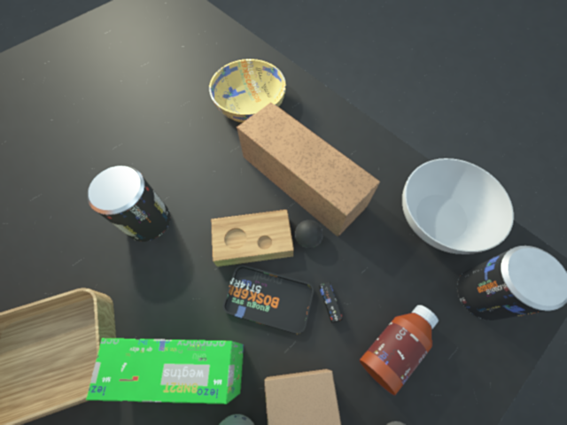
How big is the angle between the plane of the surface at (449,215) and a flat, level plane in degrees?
0

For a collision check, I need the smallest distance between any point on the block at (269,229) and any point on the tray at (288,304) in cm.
0.6

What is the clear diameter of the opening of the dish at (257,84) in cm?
13.8

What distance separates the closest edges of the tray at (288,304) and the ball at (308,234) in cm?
4.9

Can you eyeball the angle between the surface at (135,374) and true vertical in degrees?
90

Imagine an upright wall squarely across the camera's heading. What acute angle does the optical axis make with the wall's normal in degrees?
64

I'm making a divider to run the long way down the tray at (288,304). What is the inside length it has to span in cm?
11.5

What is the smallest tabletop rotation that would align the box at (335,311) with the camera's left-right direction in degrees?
74

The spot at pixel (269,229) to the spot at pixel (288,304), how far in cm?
11.2

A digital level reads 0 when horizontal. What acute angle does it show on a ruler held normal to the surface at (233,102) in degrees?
90

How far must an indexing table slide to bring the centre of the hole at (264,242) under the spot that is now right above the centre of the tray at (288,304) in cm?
7.8

